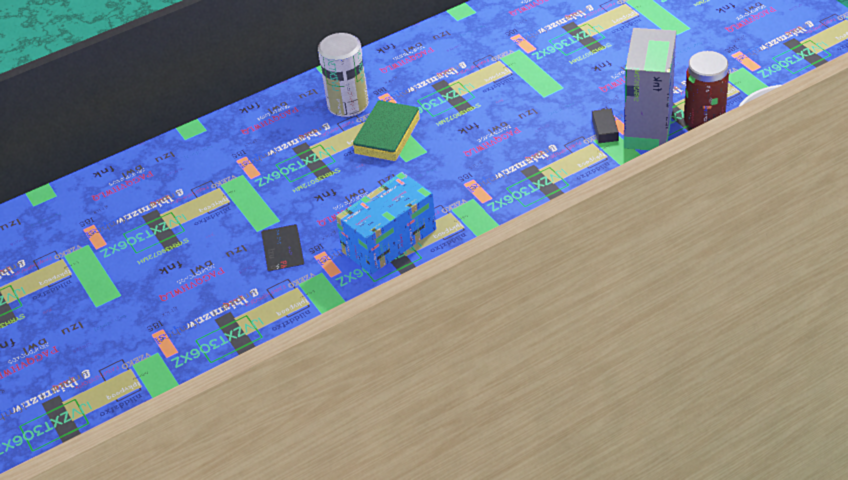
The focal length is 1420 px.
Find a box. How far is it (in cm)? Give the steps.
Pixel: (386, 222)
Endpoints: (342, 252), (431, 193)
Span in pixels = sqrt((431 - 342)^2 + (252 - 193)^2) = 107 px
Actual span: about 15.3 cm
Distance = focal length * actual span / span in pixels = 1420 * 15.3 / 107 = 203.0 cm
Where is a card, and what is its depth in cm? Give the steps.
Pixel: (282, 247)
Endpoints: (264, 251), (300, 244)
Span in pixels = sqrt((300 - 264)^2 + (251 - 244)^2) = 37 px
Actual span: about 5.2 cm
Distance = focal length * actual span / span in pixels = 1420 * 5.2 / 37 = 199.6 cm
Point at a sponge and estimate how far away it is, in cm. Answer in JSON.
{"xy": [386, 130], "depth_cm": 219.3}
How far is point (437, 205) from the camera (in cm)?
210.0
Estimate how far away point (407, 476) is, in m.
1.575
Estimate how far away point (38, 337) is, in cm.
197.8
